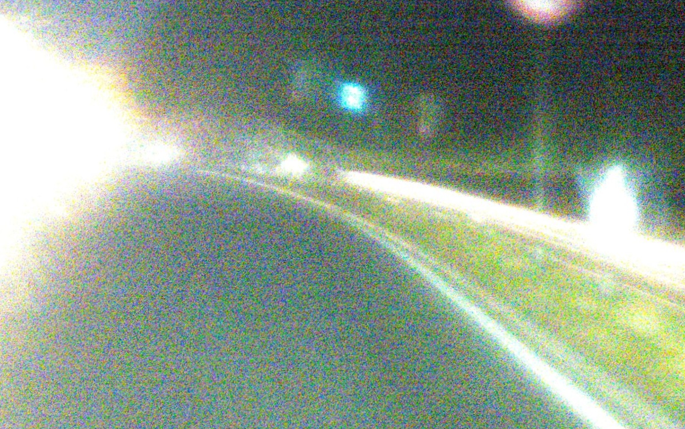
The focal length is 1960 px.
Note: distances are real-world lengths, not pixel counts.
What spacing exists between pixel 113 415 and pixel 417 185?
8.76 meters

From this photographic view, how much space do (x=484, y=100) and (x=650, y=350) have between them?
7.52 meters

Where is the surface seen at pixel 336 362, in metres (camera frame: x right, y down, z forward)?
(-0.04, 0.98, 13.09)

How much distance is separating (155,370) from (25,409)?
5.97ft

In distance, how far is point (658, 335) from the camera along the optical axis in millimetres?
12989

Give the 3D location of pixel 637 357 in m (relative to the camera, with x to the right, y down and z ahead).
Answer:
(1.84, 0.89, 12.33)

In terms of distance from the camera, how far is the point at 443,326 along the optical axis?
19269mm

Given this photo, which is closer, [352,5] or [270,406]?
[270,406]

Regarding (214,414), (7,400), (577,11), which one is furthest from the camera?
(577,11)

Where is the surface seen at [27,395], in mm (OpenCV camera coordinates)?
(-1852, 1054, 11496)

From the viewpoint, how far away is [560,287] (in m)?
16.1

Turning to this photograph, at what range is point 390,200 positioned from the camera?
62.8 ft

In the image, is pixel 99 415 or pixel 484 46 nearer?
pixel 99 415

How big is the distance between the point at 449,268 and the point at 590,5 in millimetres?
5197

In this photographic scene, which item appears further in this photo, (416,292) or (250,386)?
(416,292)

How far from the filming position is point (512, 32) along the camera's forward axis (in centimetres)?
1916

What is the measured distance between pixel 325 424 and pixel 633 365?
2606 millimetres

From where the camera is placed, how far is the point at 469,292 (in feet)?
64.2

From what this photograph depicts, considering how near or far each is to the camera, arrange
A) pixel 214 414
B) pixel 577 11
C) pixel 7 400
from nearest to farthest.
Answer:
1. pixel 214 414
2. pixel 7 400
3. pixel 577 11

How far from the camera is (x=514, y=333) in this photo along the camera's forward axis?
15.6 meters

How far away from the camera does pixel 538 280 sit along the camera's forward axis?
62.1ft

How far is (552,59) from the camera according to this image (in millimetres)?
19133

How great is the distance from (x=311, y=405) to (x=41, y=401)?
1.59 metres
